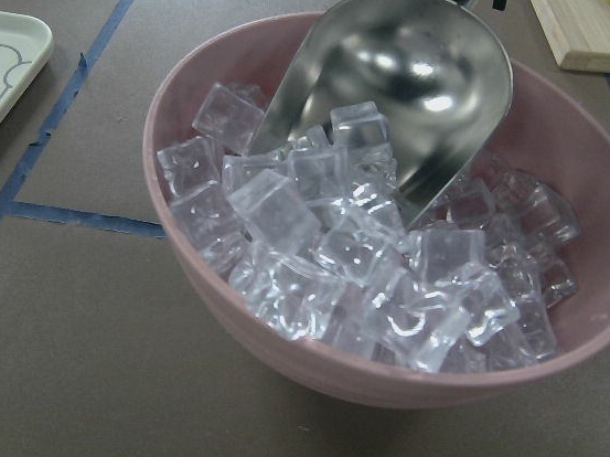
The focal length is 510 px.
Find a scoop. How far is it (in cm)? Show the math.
Position in the image: (405, 49)
Edges: (297, 50), (486, 139)
Apparent span = sqrt((486 - 297)**2 + (139 - 50)**2) = 209 px
Physical span ~ 9.7 cm
Distance = focal length * physical span / apparent span = 510 * 9.7 / 209 = 23.7 cm
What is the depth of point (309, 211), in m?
0.207
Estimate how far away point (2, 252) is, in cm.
27.3
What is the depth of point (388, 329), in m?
0.183
